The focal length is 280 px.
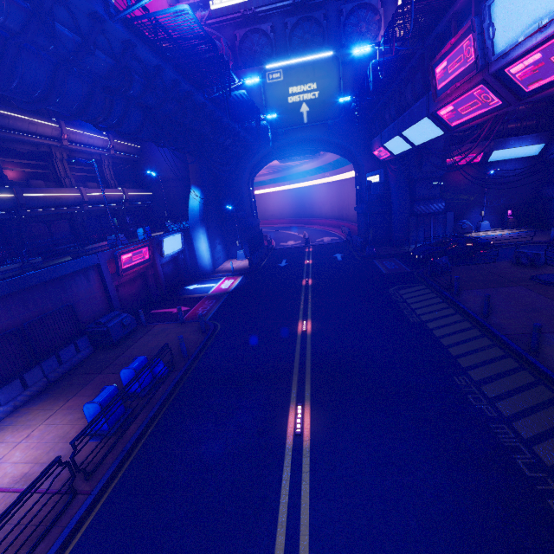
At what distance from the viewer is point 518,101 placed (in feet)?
30.7

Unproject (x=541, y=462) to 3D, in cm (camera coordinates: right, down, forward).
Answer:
(608, 427, 637)

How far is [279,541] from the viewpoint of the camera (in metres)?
5.58

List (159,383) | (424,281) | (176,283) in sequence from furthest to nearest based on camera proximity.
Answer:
(176,283) > (424,281) > (159,383)

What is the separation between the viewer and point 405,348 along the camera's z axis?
11344 millimetres

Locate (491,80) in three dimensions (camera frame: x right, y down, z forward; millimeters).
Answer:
(7281, -6663, 9414)

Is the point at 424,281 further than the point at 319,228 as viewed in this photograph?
No

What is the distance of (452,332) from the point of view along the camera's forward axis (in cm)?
1198

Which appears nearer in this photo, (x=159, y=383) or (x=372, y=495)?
(x=372, y=495)

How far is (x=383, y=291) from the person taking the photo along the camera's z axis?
1755 centimetres

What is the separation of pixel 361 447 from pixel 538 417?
193 inches

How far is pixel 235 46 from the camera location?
28984mm

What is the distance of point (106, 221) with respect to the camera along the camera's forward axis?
2519 cm

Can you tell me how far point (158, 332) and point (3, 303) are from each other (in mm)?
6554

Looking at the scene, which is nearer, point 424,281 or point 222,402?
point 222,402

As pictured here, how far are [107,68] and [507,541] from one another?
1649 centimetres

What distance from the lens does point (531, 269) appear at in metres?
17.2

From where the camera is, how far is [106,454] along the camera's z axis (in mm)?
7895

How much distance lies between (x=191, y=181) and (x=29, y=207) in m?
13.0

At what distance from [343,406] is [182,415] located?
535 cm

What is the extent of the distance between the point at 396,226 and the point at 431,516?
83.7 feet

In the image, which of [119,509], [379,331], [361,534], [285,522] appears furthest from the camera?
[379,331]

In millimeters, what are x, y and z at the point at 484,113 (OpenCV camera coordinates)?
(8397, -6609, 11219)
